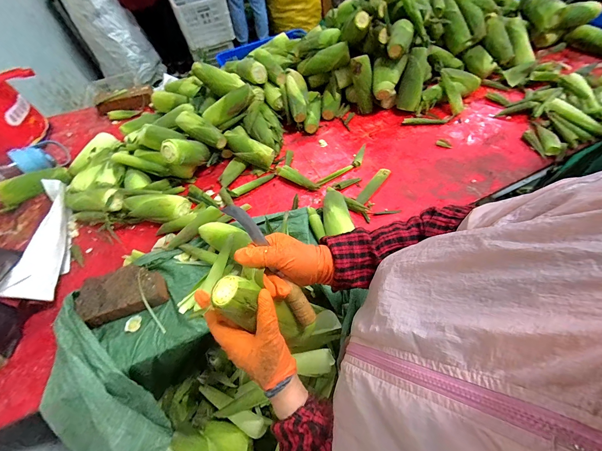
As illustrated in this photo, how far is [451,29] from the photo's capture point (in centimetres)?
92.5

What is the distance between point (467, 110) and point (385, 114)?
26.7 cm

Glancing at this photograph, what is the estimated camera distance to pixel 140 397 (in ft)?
1.920

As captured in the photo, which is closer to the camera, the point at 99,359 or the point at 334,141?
the point at 99,359

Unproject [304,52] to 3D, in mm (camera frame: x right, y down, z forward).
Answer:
(12, -611, 938)

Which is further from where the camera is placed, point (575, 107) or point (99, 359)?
point (575, 107)

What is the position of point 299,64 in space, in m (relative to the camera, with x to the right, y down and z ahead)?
(-0.006, -0.580, 0.956)

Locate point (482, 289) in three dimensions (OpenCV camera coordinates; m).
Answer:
(0.144, 0.051, 0.211)

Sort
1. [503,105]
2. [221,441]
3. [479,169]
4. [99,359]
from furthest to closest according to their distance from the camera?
1. [503,105]
2. [479,169]
3. [221,441]
4. [99,359]

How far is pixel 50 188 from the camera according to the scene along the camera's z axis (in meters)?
0.766

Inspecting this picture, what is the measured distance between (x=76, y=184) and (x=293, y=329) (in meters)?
0.849

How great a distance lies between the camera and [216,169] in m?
0.894

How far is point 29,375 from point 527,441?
833mm

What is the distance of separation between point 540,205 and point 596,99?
3.170ft

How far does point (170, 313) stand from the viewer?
2.031ft

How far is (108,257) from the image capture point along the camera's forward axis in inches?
28.31

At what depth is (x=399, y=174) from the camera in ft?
2.597

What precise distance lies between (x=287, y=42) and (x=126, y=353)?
1.245 meters

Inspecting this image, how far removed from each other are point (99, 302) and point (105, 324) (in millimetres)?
55

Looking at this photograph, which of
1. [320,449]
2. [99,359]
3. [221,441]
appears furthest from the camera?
[221,441]

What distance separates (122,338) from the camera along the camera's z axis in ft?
1.944

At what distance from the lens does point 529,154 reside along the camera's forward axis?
76.4 cm

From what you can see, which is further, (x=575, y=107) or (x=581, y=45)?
(x=581, y=45)
